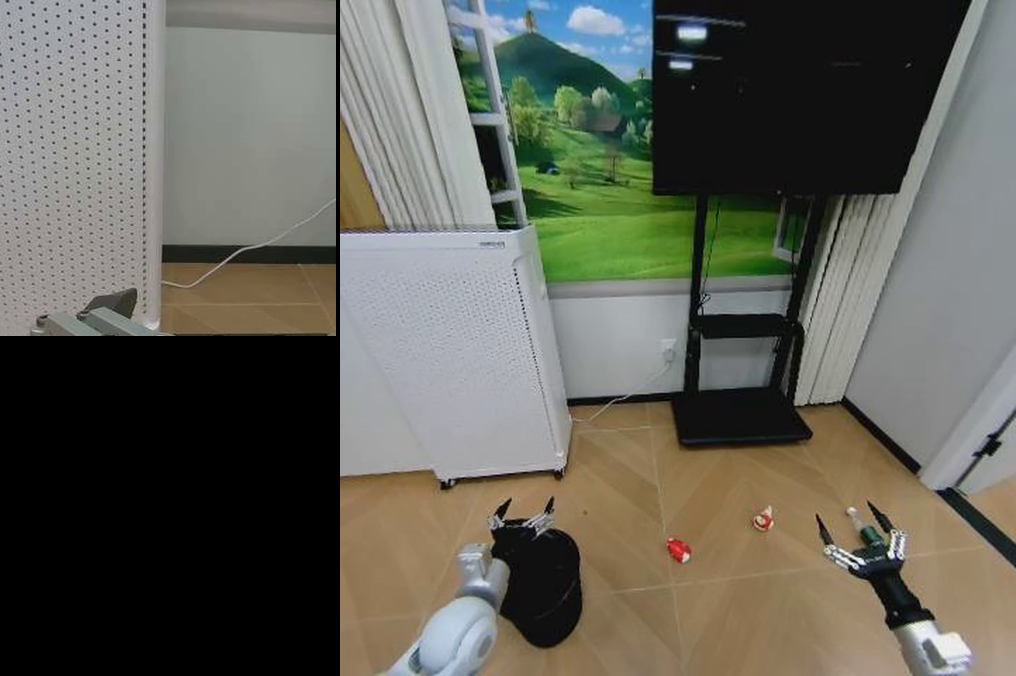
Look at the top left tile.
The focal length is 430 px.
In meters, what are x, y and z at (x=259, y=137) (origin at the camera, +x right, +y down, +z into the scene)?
(0.264, -0.086, 1.225)

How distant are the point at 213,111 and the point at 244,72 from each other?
0.137 meters

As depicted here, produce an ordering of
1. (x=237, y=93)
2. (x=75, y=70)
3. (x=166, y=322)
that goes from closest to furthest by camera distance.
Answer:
(x=75, y=70)
(x=166, y=322)
(x=237, y=93)

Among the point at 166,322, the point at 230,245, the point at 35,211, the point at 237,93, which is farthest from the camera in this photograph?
the point at 230,245

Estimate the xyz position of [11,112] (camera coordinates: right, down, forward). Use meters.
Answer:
(-0.233, -0.081, 0.680)

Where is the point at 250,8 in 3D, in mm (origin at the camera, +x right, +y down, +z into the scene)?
(218, -418, 1135)

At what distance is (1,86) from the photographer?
0.671 m

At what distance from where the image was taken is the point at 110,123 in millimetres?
683

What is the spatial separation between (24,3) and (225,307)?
2.680 feet

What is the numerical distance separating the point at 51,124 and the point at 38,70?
81 millimetres

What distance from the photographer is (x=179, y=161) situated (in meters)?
1.253

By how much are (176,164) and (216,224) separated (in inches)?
8.84

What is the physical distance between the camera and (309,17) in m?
1.135

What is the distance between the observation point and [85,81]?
0.667 m

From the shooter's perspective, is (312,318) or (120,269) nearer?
(120,269)

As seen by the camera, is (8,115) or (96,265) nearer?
(8,115)

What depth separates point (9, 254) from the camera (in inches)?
29.18

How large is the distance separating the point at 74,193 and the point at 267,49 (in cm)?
71.4

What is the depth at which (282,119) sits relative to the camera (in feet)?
3.962

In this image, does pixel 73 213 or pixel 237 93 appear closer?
pixel 73 213

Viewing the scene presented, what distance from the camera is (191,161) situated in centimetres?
125.1

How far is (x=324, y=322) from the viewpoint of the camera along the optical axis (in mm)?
1012

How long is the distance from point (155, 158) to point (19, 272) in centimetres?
30.5
